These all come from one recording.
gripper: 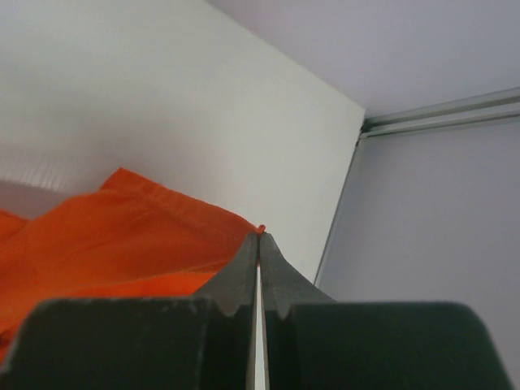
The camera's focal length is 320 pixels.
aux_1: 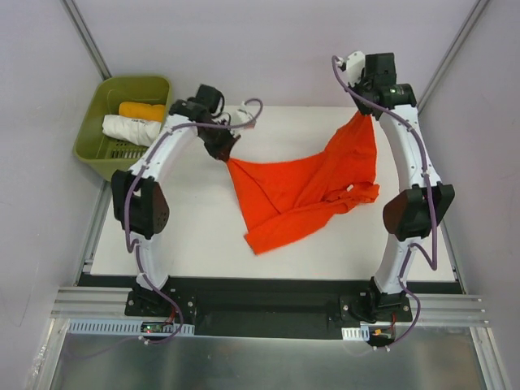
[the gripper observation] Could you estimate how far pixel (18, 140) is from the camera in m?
Its depth is about 0.320 metres.

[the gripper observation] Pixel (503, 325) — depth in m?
It's about 0.339 metres away.

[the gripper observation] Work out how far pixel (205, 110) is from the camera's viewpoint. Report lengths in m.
The camera is 0.412 metres from pixel (205, 110).

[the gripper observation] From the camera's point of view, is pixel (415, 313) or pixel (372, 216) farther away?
Pixel (372, 216) sits farther back.

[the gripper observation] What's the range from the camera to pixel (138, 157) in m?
It's 0.375 metres away.

